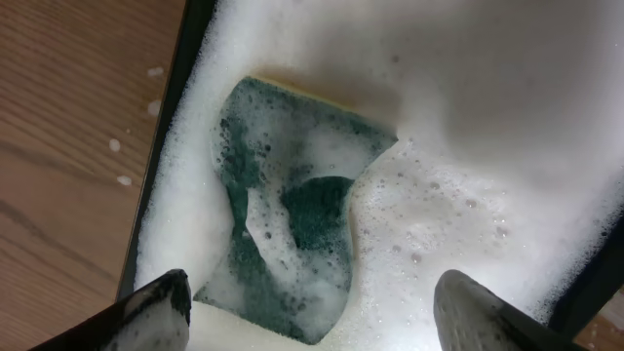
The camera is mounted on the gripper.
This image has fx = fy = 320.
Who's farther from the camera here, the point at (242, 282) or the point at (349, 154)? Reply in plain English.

Ranking the point at (242, 282) and the point at (349, 154) by depth, the farther comes out as the point at (242, 282).

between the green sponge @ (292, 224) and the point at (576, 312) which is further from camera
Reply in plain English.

In this photo, of the green sponge @ (292, 224) and the point at (576, 312), the more distant one is the point at (576, 312).

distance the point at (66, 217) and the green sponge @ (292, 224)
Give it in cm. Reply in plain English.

Measured in 3D, the distance from the point at (66, 217) to the green sponge @ (292, 224) is 17.0 centimetres.

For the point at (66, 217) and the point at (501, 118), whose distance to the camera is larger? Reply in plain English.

Of the two, the point at (66, 217) and the point at (501, 118), the farther is the point at (66, 217).

